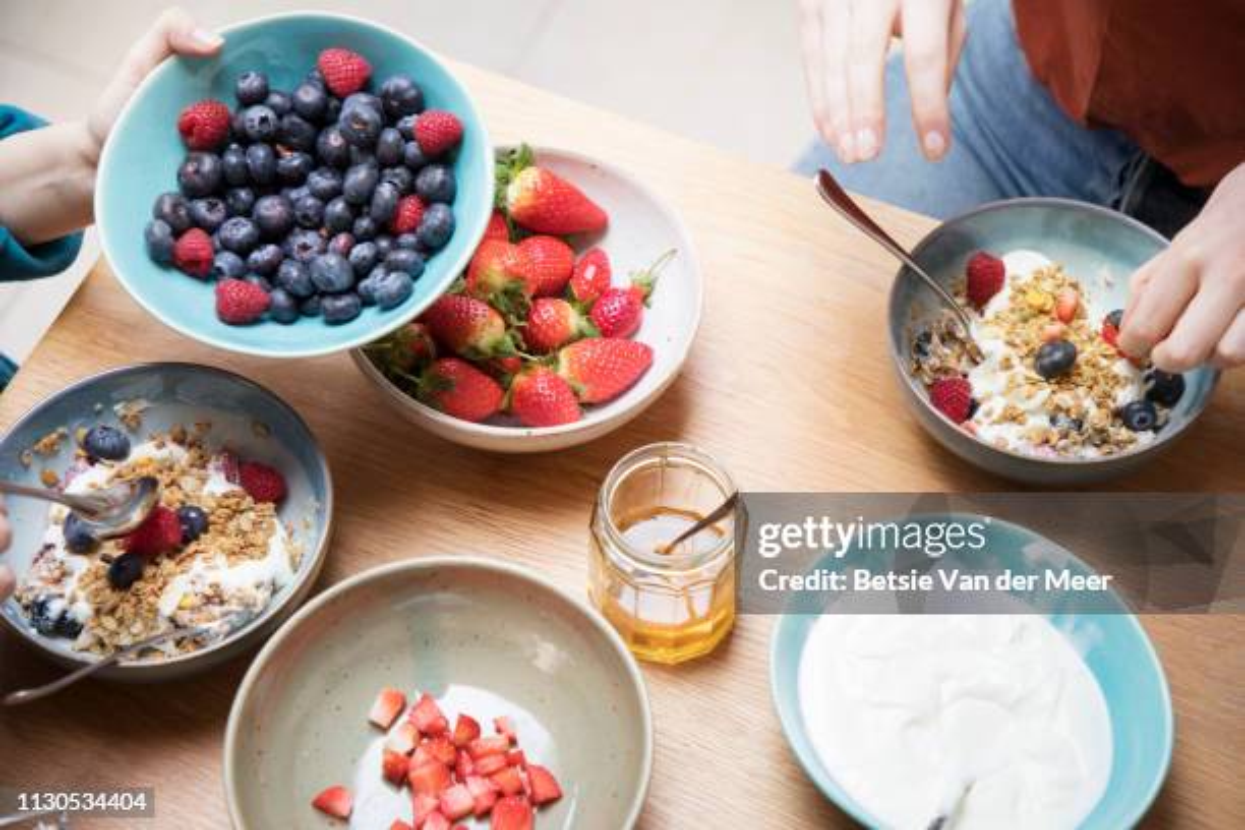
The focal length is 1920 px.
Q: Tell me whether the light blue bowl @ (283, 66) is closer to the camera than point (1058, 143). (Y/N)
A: Y
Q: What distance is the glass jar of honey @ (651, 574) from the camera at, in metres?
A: approx. 0.806 metres
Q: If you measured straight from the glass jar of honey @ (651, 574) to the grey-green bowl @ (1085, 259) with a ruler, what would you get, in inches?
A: approx. 11.0 inches
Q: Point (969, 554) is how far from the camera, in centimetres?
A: approx. 83.6 centimetres
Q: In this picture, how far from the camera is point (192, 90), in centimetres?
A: approx. 85.8 centimetres
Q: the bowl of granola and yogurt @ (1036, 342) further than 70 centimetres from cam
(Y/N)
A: Y
